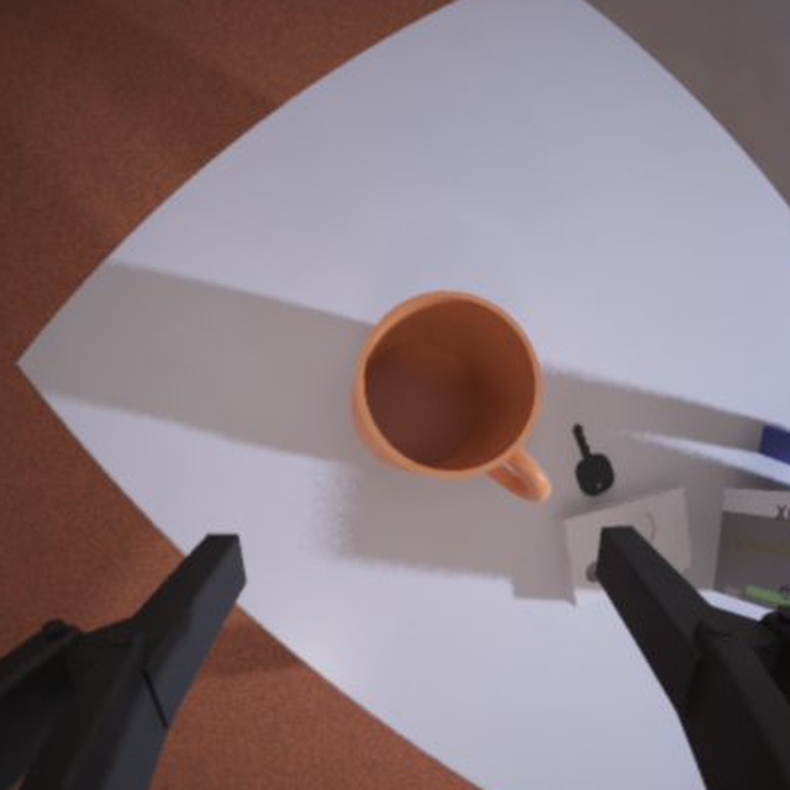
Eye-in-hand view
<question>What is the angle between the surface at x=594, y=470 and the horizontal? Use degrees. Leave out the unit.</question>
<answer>0</answer>
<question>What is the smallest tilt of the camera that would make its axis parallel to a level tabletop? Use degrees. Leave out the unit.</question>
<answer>81</answer>
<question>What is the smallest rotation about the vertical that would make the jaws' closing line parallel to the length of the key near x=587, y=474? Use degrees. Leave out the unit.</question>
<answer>68</answer>
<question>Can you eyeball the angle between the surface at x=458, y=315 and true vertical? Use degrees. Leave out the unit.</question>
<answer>0</answer>
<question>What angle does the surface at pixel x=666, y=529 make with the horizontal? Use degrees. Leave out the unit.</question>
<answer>1</answer>
